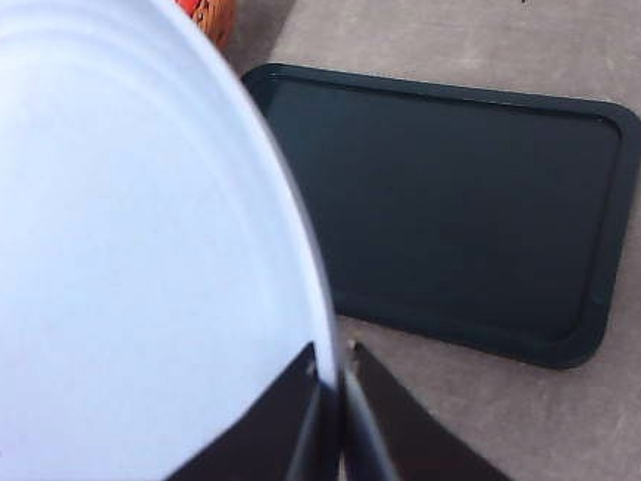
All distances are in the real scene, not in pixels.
Query: What is the Euclidean distance between the spot at 259,80 and the spot at 93,34?
Result: About 32.9 centimetres, straight-line.
Query: Tell me whether the spot at 456,396 is closer to the camera than the spot at 197,465.
Result: No
Query: Depth of the spot at 69,339 from the viewer?
Result: 17.8 centimetres or so.
Query: If I'm looking through this camera, how far away is the spot at 622,272?
Result: Estimated at 34.9 centimetres.
Query: distance from the spot at 496,280 to the spot at 197,465?
Result: Roughly 30.0 centimetres in a straight line.
Query: Can you tell how far the spot at 496,280 is from the camera?
Result: About 36.3 centimetres from the camera.
Query: what depth is the spot at 259,80 at
Result: Roughly 47.5 centimetres from the viewpoint.
